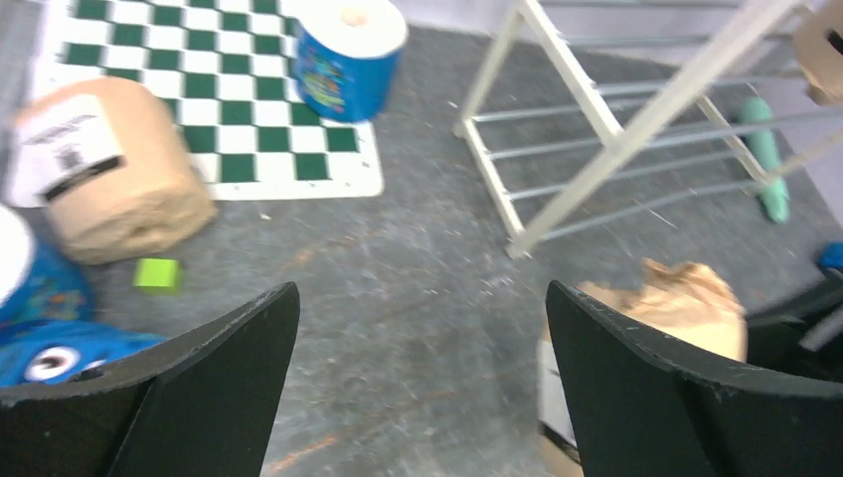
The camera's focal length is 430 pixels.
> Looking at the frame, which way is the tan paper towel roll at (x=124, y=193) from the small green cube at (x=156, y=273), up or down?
Up.
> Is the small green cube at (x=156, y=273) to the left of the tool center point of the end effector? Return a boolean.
True
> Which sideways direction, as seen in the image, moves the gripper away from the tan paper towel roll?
Right.
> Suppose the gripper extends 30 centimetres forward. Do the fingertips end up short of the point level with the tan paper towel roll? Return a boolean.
False
